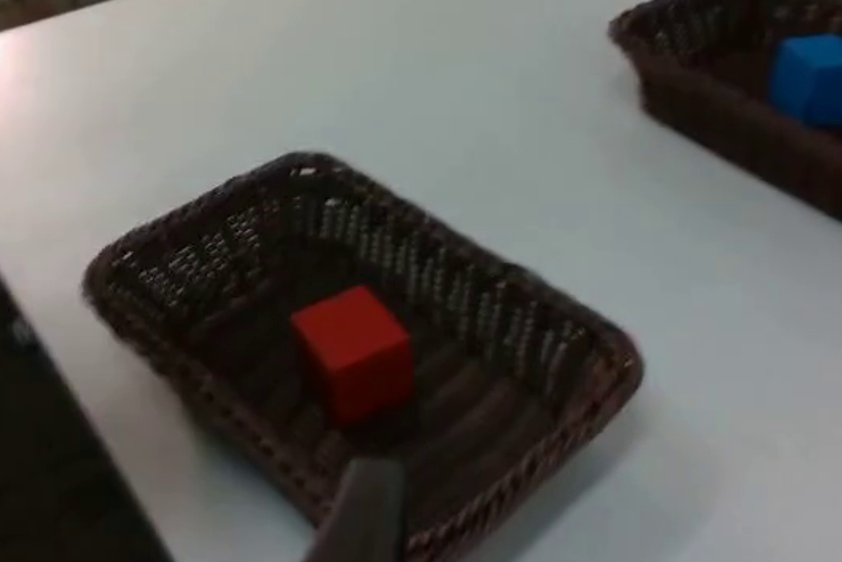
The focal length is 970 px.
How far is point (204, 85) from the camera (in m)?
0.853
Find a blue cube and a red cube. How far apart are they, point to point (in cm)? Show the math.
Blue cube: at (825, 77), depth ~ 70.8 cm
Red cube: at (355, 344), depth ~ 51.6 cm
Gap in the image plane ~ 37.8 cm
Depth gap = 70.8 - 51.6 = 19.2 cm
Straight-line distance = sqrt(gap in the image plane**2 + depth gap**2) = sqrt(37.8**2 + 19.2**2) = 42.4 cm
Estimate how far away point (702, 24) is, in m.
0.814
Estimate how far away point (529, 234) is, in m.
0.681
